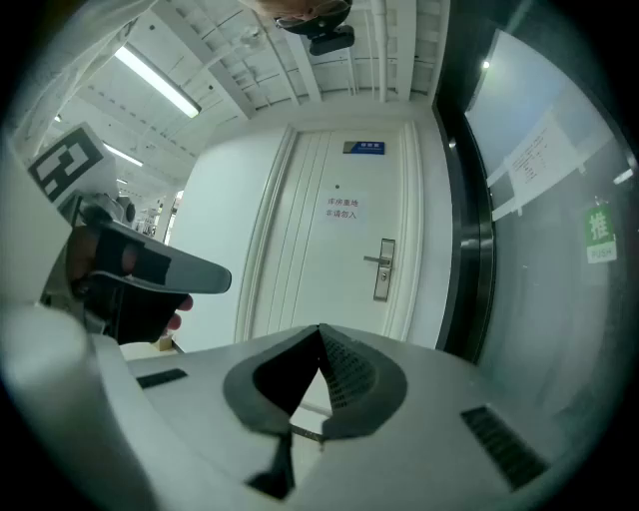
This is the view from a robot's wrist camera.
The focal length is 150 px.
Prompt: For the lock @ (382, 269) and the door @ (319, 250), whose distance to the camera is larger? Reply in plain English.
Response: The door, by depth.

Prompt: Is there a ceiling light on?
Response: Yes, a ceiling light is on.

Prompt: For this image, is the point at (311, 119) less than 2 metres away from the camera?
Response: Yes.

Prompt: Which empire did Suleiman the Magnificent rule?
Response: The Ottoman Empire

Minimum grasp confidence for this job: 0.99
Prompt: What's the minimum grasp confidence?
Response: 0.99

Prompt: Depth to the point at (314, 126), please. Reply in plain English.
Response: Around 1.055 metres.

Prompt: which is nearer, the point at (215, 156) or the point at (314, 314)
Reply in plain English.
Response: The nearer one is the point at (314, 314).

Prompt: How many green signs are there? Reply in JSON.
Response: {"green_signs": 1}

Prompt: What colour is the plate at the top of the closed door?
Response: The plate is blue.

